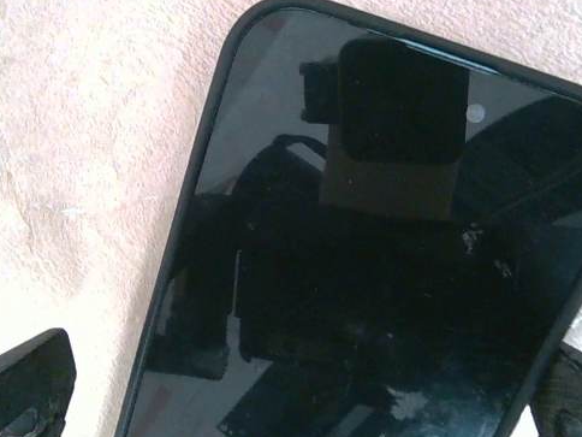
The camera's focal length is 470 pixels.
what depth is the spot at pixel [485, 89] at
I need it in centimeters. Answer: 8.1 centimeters
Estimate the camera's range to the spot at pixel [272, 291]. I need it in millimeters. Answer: 98 millimeters
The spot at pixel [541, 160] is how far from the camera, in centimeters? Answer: 8.1 centimeters
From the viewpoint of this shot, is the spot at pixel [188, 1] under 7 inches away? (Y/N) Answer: Y
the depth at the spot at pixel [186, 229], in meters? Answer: 0.099 meters
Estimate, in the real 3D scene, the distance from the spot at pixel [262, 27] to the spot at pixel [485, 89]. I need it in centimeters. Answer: 4.2 centimeters
